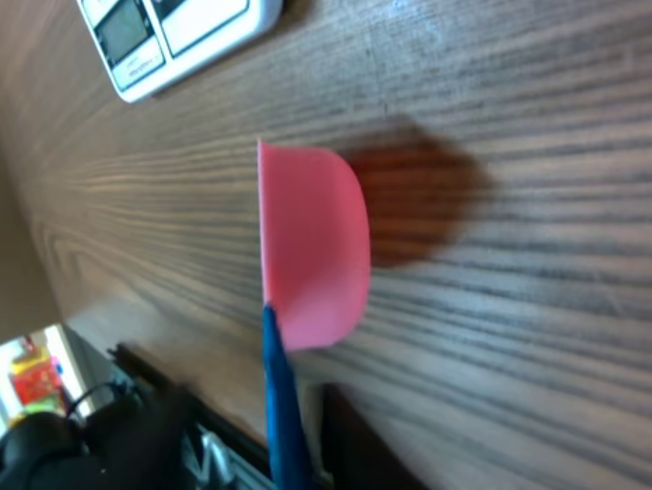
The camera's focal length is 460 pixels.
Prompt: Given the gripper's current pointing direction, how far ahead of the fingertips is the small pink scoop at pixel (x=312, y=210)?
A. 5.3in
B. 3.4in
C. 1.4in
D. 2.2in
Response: D

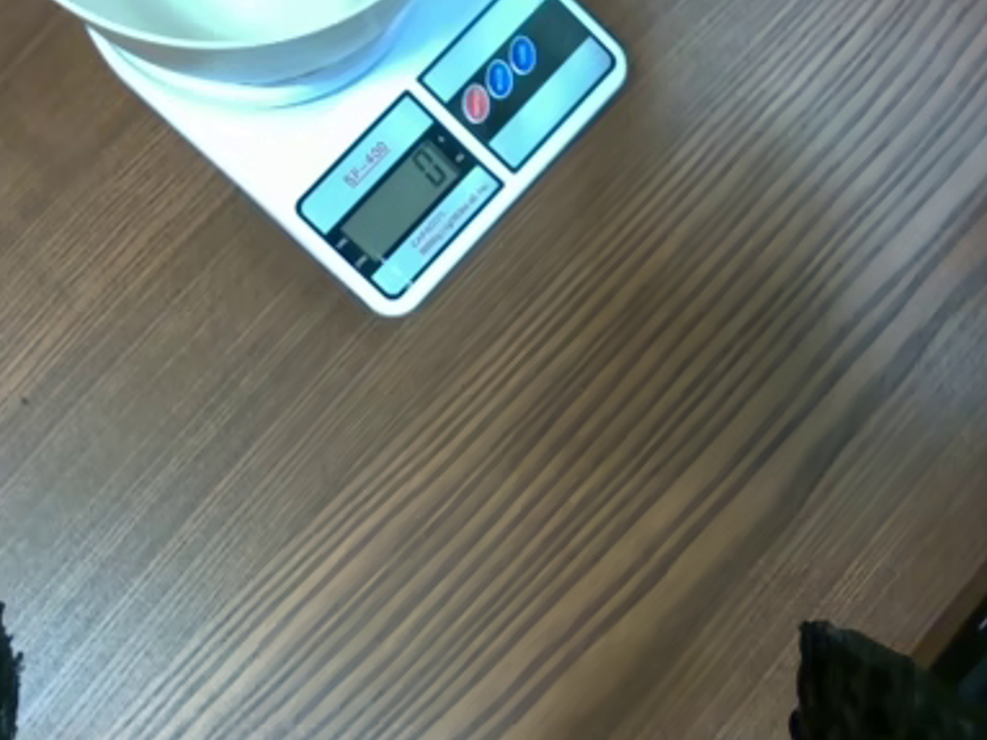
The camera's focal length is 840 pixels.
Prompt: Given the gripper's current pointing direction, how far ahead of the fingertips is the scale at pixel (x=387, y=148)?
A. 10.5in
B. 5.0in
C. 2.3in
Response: A

